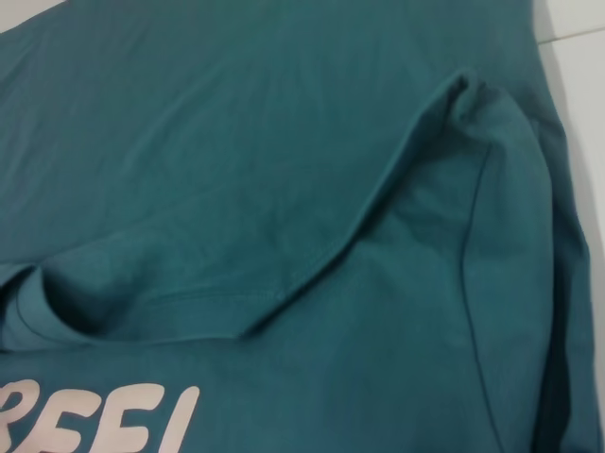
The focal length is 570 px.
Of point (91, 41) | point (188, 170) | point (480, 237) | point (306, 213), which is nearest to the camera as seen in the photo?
point (480, 237)

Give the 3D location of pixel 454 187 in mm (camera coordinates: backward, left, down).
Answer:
(-271, -69, -20)

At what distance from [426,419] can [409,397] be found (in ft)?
0.04

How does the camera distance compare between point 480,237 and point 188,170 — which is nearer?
point 480,237

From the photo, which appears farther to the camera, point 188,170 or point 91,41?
point 91,41

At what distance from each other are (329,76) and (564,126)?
14.1 cm

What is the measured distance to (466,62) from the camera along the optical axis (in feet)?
1.01

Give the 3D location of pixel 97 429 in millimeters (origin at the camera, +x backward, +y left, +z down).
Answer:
(-287, 105, 100)

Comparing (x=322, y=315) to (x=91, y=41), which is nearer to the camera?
(x=322, y=315)

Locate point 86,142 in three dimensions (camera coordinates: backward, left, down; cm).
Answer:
(-42.8, 16.4, -6.5)

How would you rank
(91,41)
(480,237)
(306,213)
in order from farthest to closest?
(91,41) → (306,213) → (480,237)

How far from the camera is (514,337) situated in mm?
224

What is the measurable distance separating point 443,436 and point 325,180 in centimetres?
14.4

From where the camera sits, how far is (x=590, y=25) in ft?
0.94

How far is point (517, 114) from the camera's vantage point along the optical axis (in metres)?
0.27

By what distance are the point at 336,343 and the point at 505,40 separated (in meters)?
0.18

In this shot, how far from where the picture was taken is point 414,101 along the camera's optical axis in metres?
0.31

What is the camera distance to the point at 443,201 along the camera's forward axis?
27.0cm

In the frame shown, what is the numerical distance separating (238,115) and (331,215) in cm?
11.4

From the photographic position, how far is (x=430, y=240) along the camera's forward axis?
0.862 ft

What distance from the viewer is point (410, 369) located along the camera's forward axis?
0.24 metres

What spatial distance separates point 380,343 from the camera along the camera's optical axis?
247 millimetres

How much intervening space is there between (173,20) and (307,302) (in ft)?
0.97
